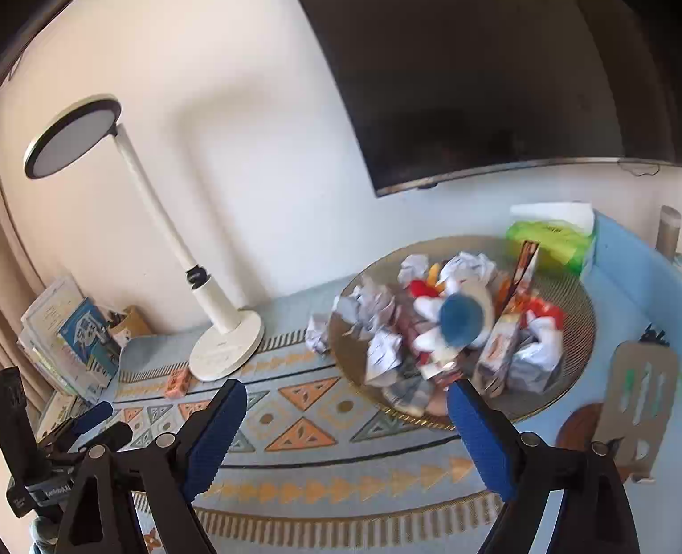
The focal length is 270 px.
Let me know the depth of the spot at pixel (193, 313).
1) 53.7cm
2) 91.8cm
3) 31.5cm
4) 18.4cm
1
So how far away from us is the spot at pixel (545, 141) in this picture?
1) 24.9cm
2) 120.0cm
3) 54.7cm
1
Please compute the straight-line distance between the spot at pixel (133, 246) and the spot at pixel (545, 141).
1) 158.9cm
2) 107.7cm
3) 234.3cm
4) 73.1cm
4
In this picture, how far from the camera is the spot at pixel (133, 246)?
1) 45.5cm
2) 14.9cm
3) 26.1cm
1
